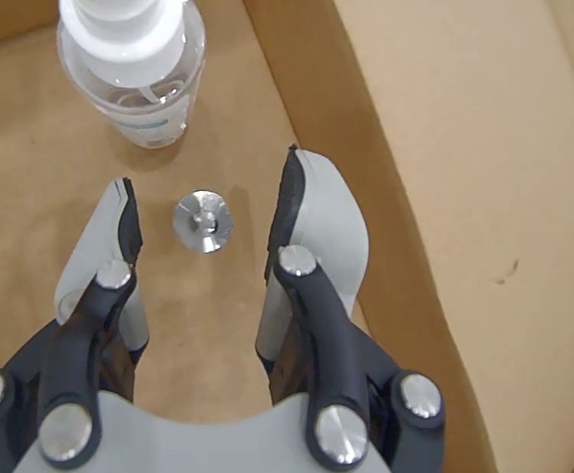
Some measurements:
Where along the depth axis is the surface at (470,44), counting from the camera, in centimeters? About 17.6 centimeters
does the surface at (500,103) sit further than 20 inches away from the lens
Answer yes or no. No
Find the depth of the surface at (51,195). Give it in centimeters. About 16.6 centimeters
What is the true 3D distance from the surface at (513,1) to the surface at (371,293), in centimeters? About 18.8 centimeters
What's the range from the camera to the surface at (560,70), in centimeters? About 24.1 centimeters
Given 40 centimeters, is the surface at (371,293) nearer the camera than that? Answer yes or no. Yes
